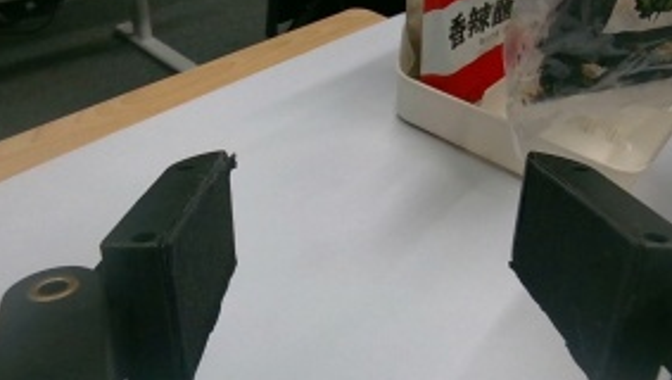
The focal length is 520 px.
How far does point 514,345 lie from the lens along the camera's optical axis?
31.7 centimetres

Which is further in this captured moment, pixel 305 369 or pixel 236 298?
pixel 236 298

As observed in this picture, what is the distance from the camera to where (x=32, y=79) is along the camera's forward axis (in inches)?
66.31

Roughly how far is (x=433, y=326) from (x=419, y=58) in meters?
0.241

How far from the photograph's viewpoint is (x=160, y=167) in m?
0.411

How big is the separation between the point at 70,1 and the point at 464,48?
2178 mm

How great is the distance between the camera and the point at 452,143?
0.477 meters

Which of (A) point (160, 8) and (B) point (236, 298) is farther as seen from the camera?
(A) point (160, 8)

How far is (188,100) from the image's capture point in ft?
1.693

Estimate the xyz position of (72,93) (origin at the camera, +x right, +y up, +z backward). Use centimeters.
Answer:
(-83.2, 30.2, -164.9)

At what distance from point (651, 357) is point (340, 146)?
15.24 inches

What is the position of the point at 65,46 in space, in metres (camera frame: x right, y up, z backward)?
(-0.966, 0.511, -1.871)

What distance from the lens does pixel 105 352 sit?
60mm

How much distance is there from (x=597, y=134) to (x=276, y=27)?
1.309 m

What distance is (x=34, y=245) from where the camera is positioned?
34.0 centimetres

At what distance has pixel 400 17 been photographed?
0.690m

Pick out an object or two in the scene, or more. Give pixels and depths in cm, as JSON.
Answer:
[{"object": "bag", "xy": [661, 10], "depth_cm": 25.9}, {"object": "red packet", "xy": [478, 5], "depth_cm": 42.8}, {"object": "tray", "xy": [459, 117], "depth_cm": 44.8}]

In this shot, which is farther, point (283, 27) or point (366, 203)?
point (283, 27)
